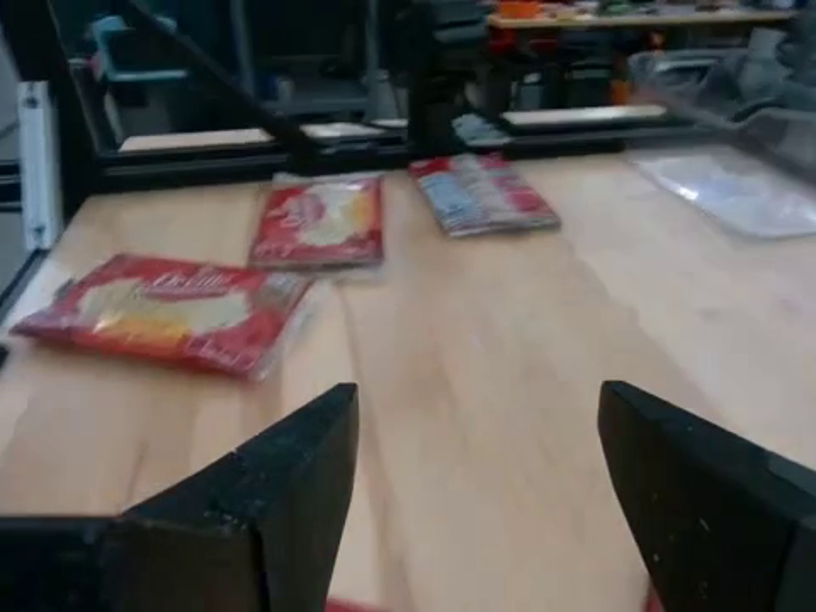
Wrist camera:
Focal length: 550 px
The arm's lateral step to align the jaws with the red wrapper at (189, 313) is 16cm to the left.
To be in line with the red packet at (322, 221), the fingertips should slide 10cm to the left.
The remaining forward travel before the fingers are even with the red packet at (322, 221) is 35cm.
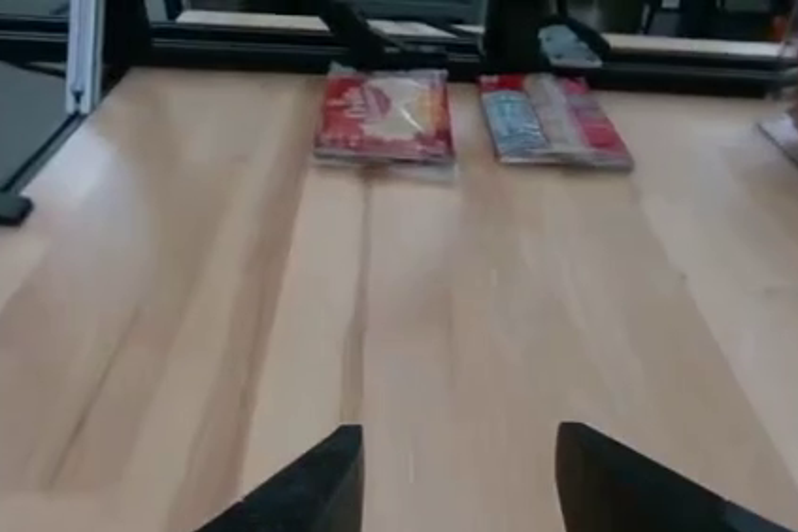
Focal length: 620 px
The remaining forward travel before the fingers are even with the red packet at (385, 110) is 42cm.
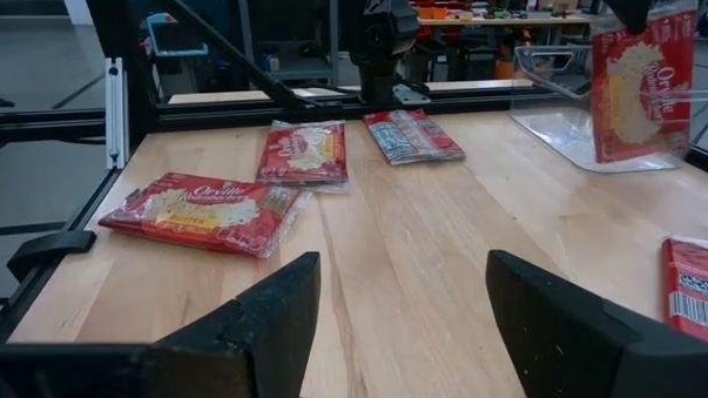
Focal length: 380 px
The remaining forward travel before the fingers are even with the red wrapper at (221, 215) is 23cm.
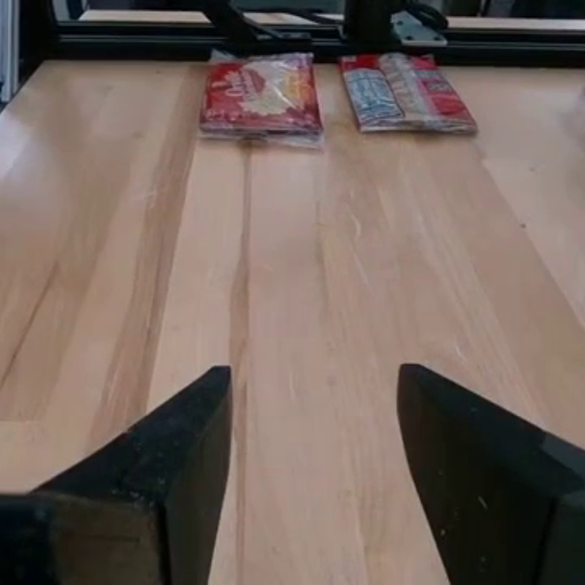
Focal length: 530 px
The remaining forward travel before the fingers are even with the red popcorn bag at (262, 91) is 42cm.
